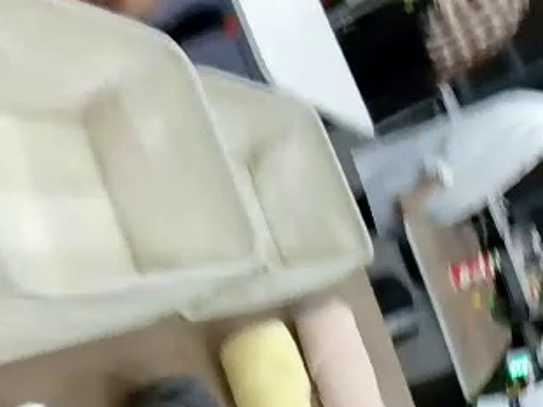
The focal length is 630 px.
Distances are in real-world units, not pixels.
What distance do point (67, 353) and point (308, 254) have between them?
414 millimetres

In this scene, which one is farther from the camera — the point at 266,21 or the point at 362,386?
the point at 266,21

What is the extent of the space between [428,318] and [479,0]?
1.392 metres

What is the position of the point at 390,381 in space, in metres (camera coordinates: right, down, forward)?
(0.198, 0.293, 1.009)

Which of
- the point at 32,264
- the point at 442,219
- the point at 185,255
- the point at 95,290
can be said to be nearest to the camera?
the point at 95,290

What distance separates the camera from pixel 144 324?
22.31 inches

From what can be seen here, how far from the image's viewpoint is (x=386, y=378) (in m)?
1.008

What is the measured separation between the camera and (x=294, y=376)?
0.613 metres

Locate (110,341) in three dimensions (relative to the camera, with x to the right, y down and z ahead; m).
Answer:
(-0.139, 0.117, 0.522)

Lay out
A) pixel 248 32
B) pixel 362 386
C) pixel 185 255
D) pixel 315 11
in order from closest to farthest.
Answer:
pixel 185 255, pixel 362 386, pixel 248 32, pixel 315 11

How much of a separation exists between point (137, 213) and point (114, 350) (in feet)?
0.431

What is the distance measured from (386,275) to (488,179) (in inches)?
18.85

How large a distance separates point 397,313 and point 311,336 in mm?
1263

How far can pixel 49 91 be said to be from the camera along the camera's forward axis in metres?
0.531

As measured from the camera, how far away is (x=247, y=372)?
1.989 feet

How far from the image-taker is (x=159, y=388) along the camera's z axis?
0.472 metres

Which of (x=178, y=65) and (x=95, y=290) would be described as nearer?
(x=95, y=290)

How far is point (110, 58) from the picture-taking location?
0.529 meters

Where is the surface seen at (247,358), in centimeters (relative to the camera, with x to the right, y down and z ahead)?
(-2.4, 15.2, 60.7)

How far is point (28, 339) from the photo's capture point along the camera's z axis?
393mm

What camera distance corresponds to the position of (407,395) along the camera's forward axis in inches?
41.46

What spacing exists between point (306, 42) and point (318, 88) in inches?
5.51

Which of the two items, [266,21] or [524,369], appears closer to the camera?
[266,21]
